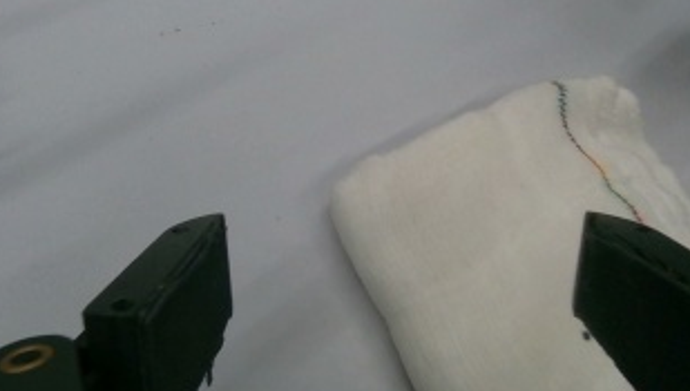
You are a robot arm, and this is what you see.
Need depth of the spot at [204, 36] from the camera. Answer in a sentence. In camera coordinates, the spot at [204, 36] has a depth of 0.202 metres.
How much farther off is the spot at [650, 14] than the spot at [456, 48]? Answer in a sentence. The difference in camera distance, the spot at [650, 14] minus the spot at [456, 48], is 0.041 metres.
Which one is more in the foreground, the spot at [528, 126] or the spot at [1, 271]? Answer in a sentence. In the depth comparison of the spot at [528, 126] and the spot at [1, 271], the closer one is the spot at [1, 271].
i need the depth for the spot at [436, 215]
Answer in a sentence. Looking through the camera, the spot at [436, 215] is about 0.176 metres away.
